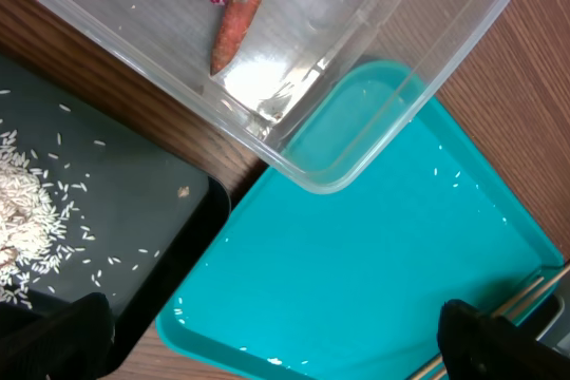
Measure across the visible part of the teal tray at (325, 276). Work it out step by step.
Actual size ≈ 32.1 cm
Edges: (207, 362), (491, 167)
Size in pixels = √((491 − 207)² + (362 − 167)²) = 345 px
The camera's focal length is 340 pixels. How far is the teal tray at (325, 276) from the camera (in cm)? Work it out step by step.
Depth = focal length × actual size ÷ size in pixels = 340 × 32.1 ÷ 345 = 31.6 cm
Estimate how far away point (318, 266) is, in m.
0.323
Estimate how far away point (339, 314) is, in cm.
35.7
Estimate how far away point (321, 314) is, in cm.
34.9
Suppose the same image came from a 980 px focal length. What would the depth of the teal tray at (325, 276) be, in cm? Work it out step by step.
Depth = focal length × actual size ÷ size in pixels = 980 × 32.1 ÷ 345 = 91.2 cm
